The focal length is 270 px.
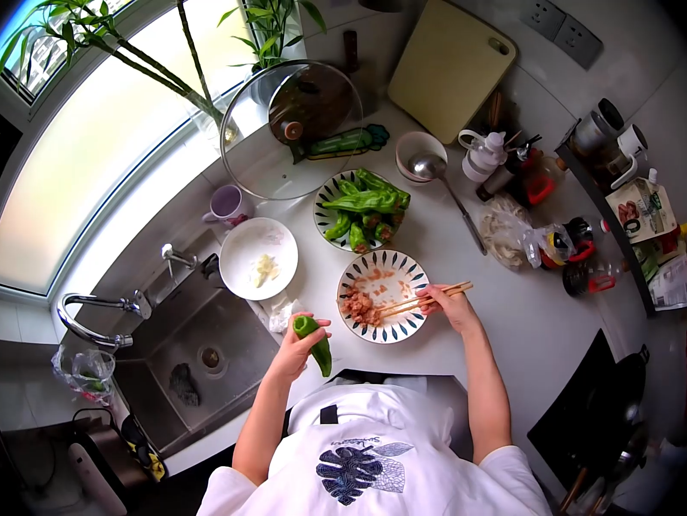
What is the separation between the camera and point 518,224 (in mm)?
532

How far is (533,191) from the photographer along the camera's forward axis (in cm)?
53.5

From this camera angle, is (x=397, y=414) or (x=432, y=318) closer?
(x=397, y=414)

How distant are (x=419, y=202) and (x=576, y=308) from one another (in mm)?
597

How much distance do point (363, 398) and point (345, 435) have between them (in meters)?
0.125

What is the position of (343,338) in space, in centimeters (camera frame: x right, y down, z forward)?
(0.1, 18.7, 59.5)

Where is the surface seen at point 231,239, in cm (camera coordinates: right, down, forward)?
(-27.8, -4.5, 61.8)

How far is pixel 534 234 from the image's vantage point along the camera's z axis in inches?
18.42

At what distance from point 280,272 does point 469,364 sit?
1.524 feet

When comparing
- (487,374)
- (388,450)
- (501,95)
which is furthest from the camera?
(501,95)

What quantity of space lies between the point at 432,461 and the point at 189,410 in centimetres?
91.6

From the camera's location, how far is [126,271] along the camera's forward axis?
1.854ft

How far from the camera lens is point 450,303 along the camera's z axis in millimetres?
469

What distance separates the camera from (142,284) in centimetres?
61.8

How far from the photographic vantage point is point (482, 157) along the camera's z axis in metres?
0.490

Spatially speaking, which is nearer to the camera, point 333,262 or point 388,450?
point 388,450

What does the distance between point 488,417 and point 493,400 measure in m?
0.032

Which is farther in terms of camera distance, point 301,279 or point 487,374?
point 301,279

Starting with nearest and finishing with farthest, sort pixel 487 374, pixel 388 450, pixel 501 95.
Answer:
pixel 388 450, pixel 487 374, pixel 501 95

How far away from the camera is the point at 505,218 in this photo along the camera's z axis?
551 millimetres

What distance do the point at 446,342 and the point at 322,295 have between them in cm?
32.4

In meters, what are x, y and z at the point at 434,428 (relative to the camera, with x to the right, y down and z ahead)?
(0.165, 0.308, 0.385)

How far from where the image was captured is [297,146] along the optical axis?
2.056 ft
